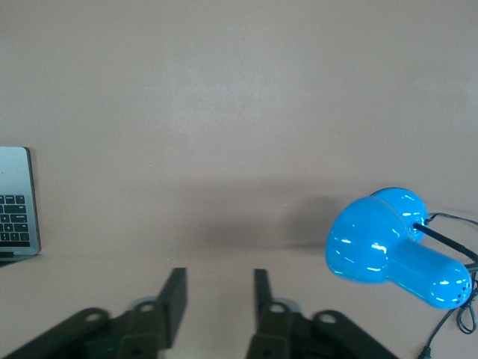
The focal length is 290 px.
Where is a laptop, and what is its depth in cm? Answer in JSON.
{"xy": [19, 224], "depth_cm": 55.2}
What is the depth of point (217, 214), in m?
0.562
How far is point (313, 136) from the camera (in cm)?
54.1
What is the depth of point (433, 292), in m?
0.277
